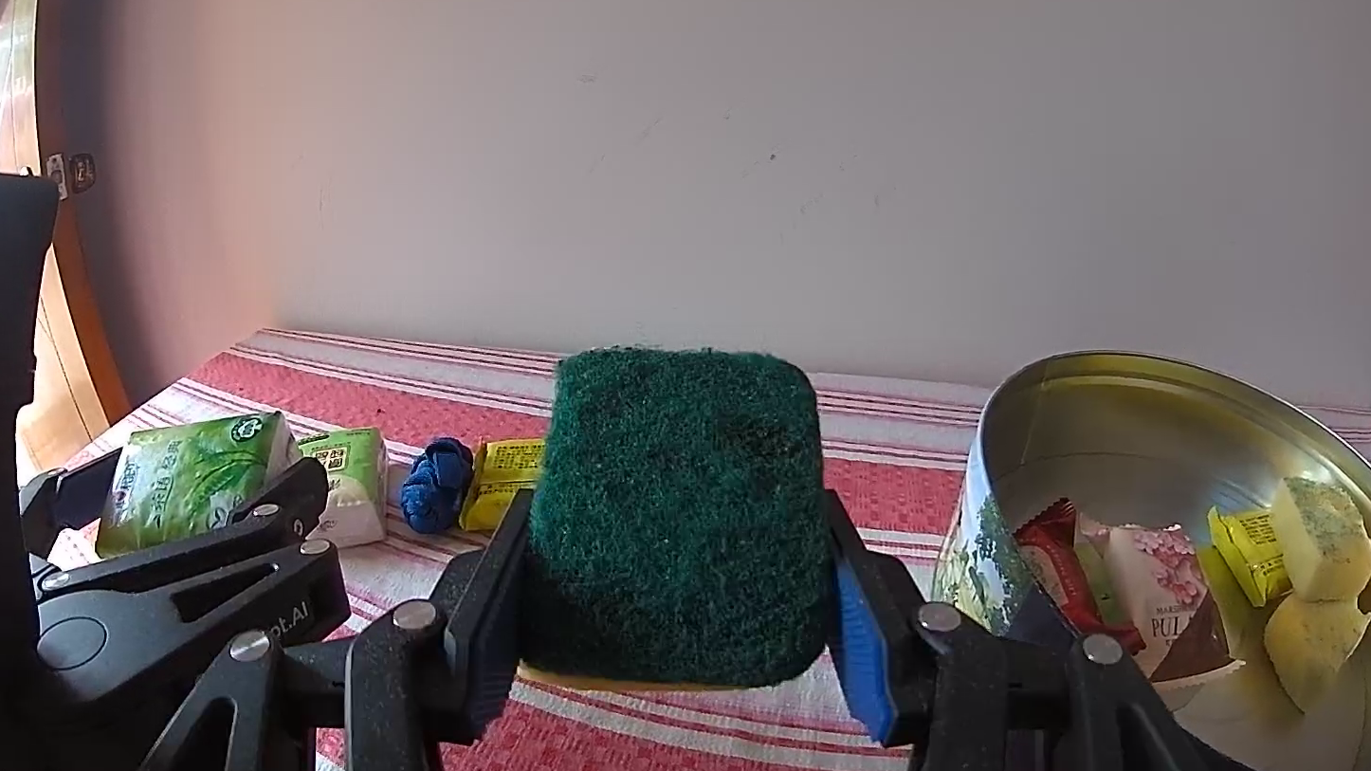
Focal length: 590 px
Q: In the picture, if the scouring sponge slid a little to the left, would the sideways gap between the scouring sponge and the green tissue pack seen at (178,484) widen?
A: no
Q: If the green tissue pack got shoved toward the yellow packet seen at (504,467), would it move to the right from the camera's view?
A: yes
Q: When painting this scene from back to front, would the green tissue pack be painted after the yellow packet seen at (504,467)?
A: yes
